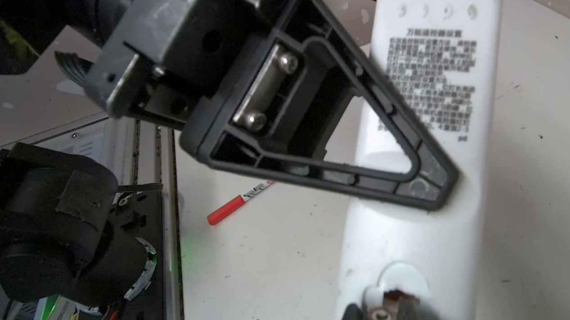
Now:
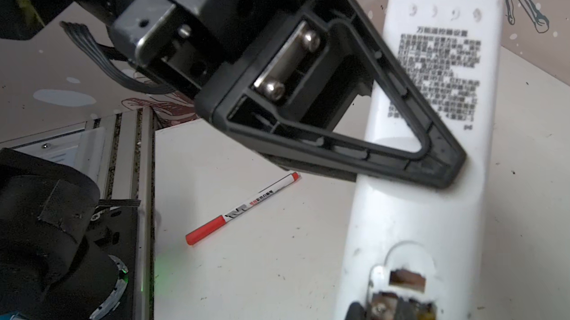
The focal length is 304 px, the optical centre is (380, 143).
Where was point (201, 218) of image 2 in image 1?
[221, 198]
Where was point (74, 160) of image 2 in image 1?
[101, 148]
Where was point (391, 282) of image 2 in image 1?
moved
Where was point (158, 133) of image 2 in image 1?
hidden
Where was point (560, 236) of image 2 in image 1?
out of view
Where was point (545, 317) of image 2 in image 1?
out of view
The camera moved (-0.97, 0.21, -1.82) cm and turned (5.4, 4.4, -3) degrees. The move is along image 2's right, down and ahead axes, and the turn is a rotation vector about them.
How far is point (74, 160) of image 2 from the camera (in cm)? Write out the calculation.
Match in image 1: (101, 148)
Lens distortion: small
Corrected for the turn = (101, 148) rotated by (-5.4, -4.4, 3) degrees = (53, 162)
Shift in x = 53 - 74 = -21 px
Pixels from centre = 53 - 380 = -327 px
Depth = (focal length * move right - pixels from centre * move ahead) / shift = (304 * (-0.97) - (-327) * (-1.82)) / (-21) = (-294.88 - 595.14) / (-21) = -890.02 / (-21) = 42.4 cm
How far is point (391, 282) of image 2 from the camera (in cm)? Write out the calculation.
Match in image 1: it moved, so can't triangulate
Depth ~ 9.9 cm
